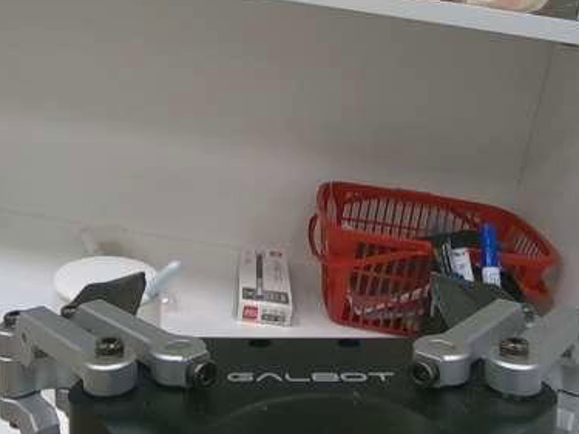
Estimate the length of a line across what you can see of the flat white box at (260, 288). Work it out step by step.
Actual span ~ 5.8 cm
Edges: (238, 288), (291, 288)
Span in pixels = 291 - 238 = 53 px
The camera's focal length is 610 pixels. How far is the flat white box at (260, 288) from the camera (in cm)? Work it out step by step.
Depth = focal length * actual span / span in pixels = 610 * 5.8 / 53 = 66.8 cm
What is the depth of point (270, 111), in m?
0.76
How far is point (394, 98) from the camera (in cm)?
74.8
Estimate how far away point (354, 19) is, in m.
0.73
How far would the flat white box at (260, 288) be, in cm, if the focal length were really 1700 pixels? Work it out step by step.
Depth = focal length * actual span / span in pixels = 1700 * 5.8 / 53 = 186.0 cm
